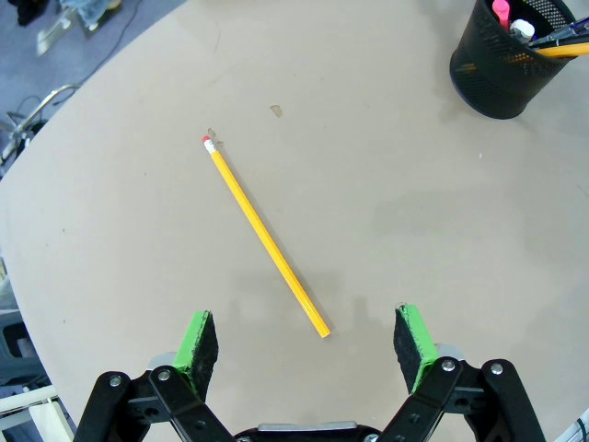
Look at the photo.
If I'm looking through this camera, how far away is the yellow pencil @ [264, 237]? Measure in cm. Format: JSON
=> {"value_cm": 24.8}
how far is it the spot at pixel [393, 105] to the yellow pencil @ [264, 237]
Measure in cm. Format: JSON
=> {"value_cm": 14.7}
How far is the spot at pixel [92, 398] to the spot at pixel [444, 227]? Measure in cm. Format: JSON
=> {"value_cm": 23.9}
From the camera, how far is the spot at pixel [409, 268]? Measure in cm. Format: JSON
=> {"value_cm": 23.5}
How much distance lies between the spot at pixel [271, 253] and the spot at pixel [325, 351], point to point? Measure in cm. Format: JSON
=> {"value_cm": 8.4}
